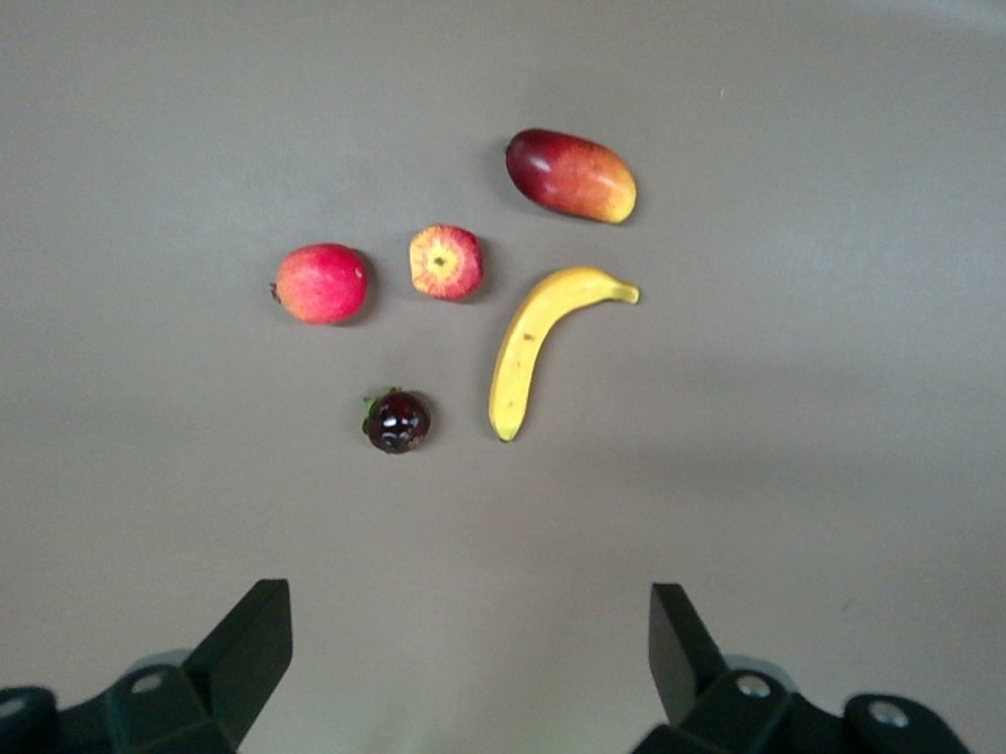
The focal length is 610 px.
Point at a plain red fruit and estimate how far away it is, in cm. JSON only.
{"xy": [319, 286], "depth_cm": 53.3}
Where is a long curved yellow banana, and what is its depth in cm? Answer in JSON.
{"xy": [571, 289], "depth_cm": 55.7}
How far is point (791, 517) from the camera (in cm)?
62.3
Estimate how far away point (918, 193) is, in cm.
56.4
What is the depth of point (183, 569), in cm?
66.1
